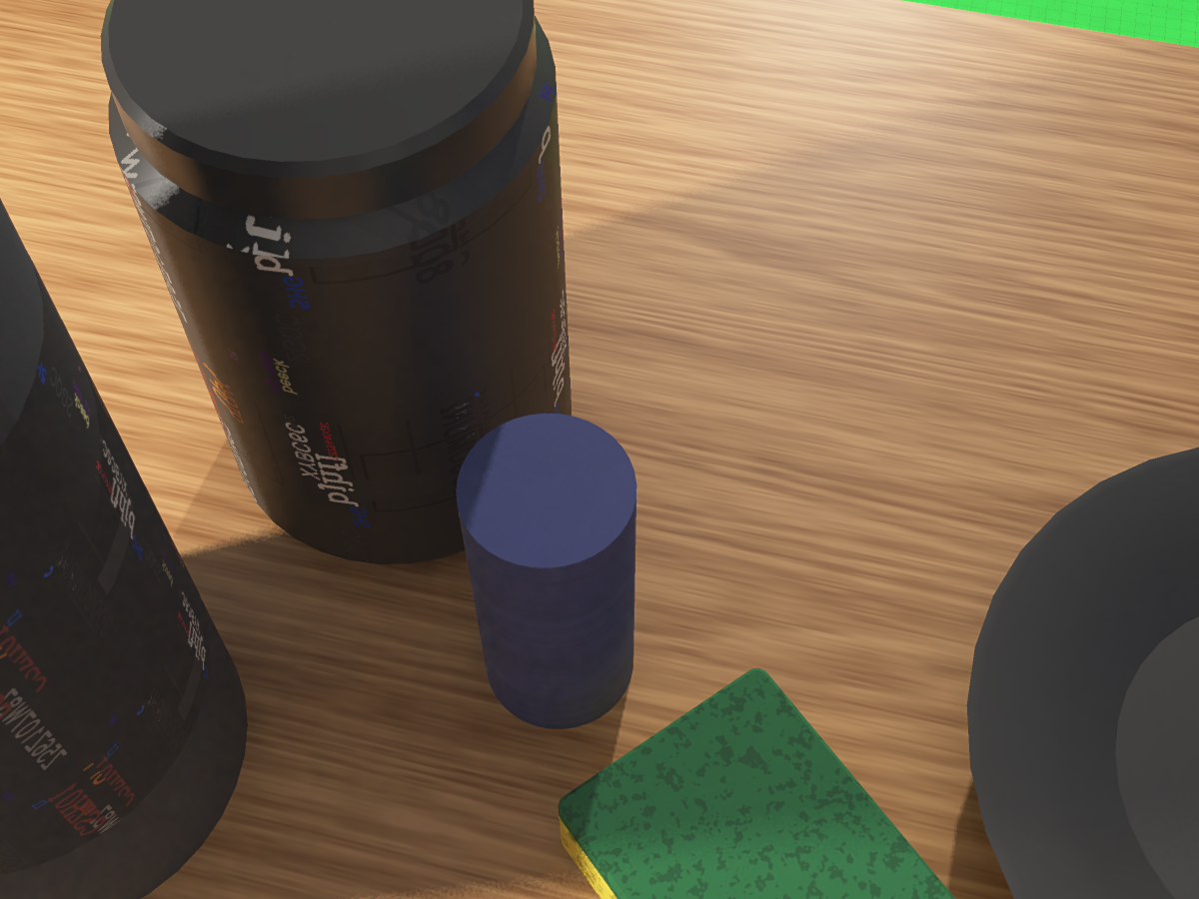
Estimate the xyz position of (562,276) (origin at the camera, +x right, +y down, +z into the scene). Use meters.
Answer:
(-0.009, -0.040, 0.350)

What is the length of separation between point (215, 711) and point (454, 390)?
3.50 inches

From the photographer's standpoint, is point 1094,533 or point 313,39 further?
point 1094,533

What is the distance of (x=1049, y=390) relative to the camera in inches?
16.47

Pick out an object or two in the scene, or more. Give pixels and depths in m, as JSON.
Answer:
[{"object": "cylinder", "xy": [552, 565], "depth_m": 0.299}]

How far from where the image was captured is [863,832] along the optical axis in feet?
1.074

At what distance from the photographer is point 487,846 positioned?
352 millimetres

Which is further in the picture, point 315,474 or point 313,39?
point 315,474

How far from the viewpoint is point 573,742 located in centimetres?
36.5

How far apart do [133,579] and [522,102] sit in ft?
0.379

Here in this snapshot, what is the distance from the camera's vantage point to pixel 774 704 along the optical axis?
0.343 metres

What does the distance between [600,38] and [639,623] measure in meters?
0.209

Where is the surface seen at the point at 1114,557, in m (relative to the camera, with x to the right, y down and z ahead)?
(0.126, 0.026, 0.375)

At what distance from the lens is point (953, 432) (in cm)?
41.1

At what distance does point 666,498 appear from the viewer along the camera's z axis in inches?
15.79

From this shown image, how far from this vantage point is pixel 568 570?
30.1cm

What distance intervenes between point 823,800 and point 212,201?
0.582ft

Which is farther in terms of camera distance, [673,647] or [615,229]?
[615,229]
